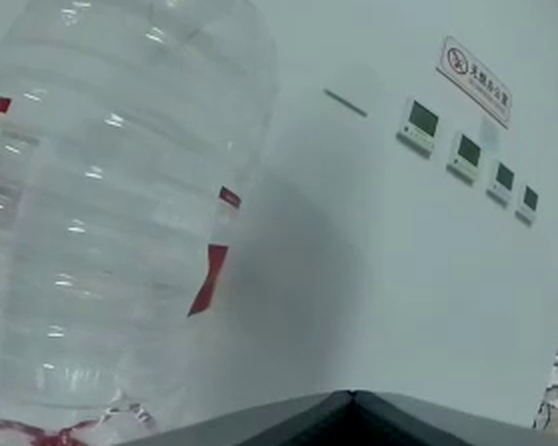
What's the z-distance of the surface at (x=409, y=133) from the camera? 49.2 centimetres
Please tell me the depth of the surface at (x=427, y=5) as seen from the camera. 52.1 centimetres
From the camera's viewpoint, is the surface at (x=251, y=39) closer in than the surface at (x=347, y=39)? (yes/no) Yes
